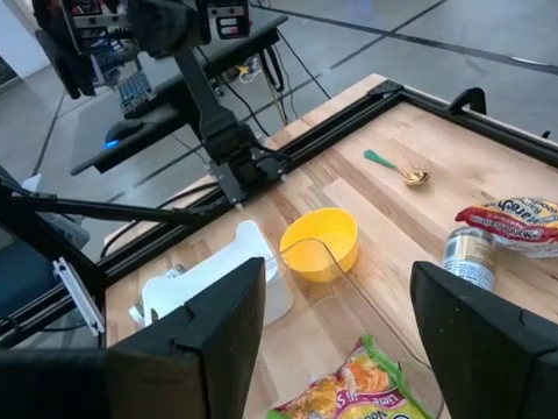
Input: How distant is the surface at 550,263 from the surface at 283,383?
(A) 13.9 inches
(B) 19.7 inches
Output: (A) 13.9 inches
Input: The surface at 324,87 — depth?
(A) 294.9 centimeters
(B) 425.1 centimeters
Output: (A) 294.9 centimeters
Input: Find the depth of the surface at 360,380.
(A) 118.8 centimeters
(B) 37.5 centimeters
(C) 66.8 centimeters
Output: (B) 37.5 centimeters
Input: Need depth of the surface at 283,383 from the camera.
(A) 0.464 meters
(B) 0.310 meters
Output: (A) 0.464 meters
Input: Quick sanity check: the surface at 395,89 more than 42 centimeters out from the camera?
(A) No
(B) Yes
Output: (B) Yes
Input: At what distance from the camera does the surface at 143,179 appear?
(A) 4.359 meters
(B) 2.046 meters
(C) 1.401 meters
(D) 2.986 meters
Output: (D) 2.986 meters
